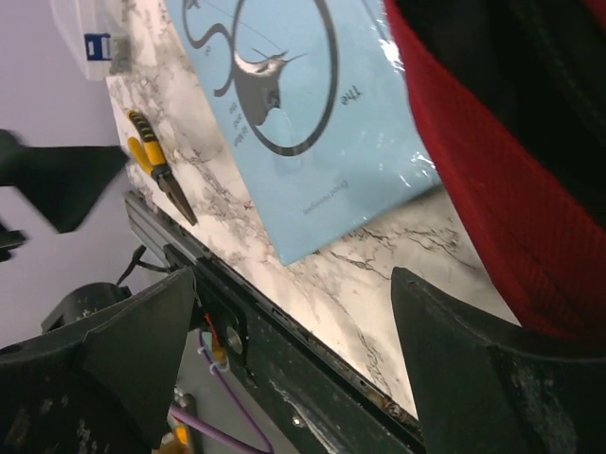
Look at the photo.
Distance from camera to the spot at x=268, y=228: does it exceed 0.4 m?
No

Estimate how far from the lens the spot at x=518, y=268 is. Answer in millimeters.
109 mm

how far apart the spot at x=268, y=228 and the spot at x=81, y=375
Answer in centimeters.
16.8 cm

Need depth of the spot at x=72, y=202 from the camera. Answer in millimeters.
250 mm

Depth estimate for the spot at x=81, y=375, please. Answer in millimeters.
76 mm

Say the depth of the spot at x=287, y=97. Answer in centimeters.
18.7 cm

